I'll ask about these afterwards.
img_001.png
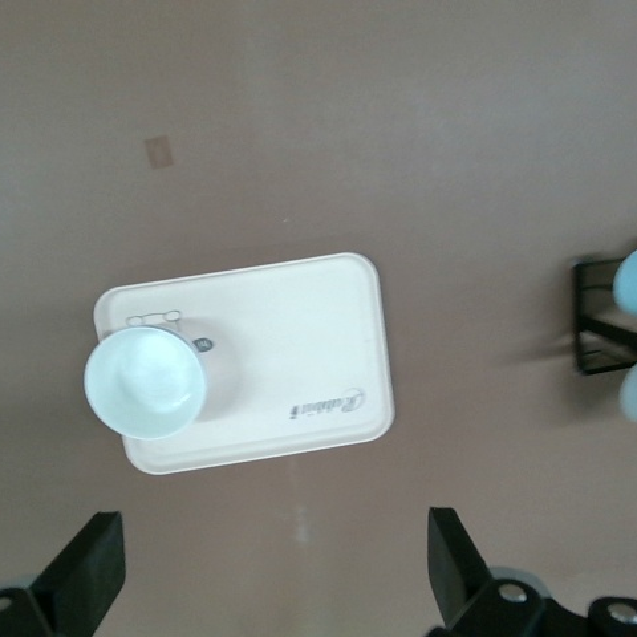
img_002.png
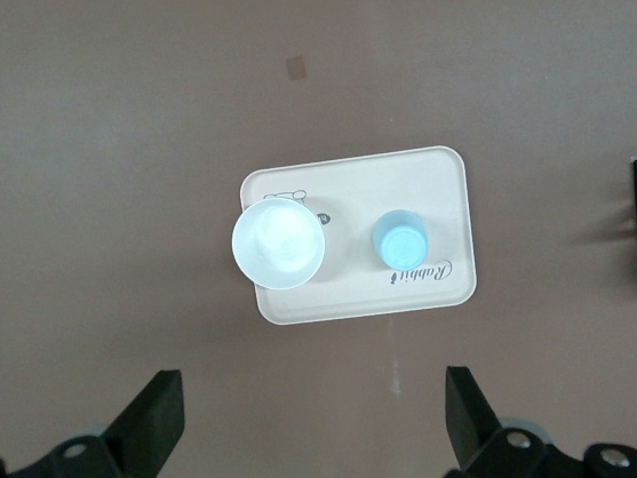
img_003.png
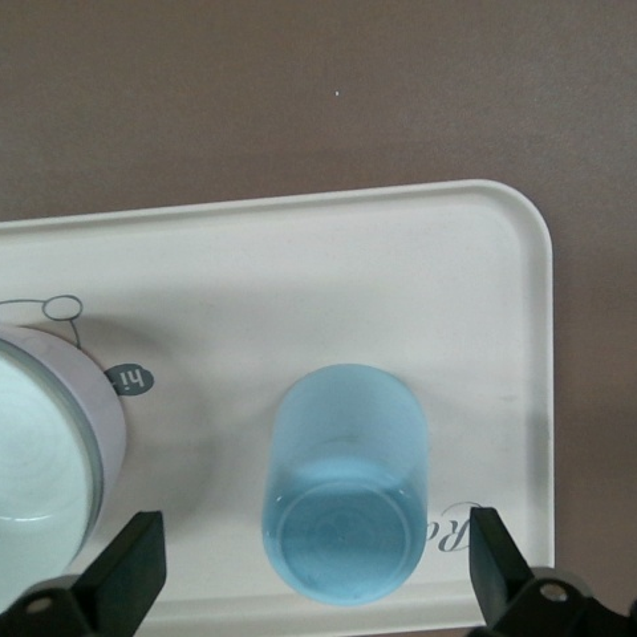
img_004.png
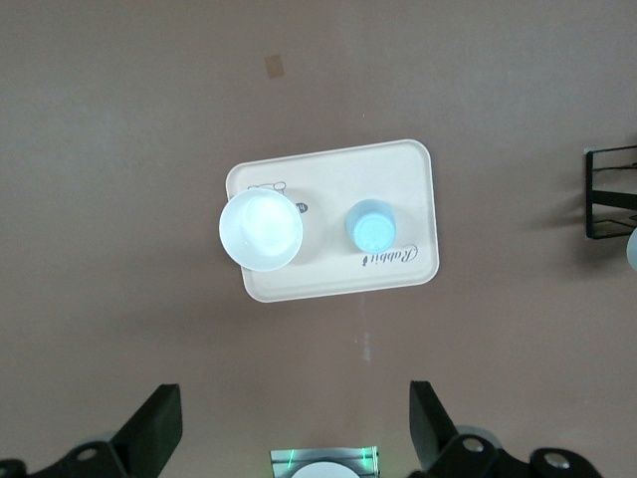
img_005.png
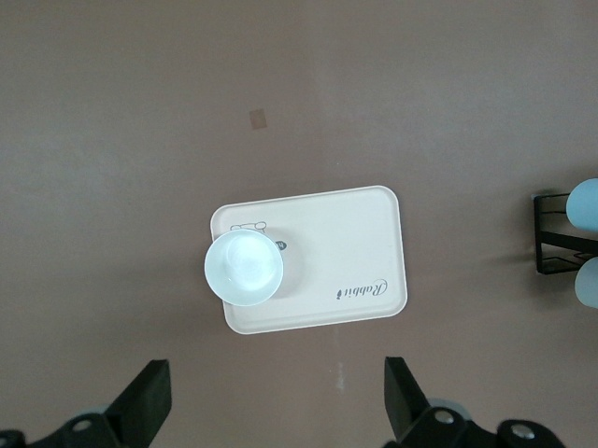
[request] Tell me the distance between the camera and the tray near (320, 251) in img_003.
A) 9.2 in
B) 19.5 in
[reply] A
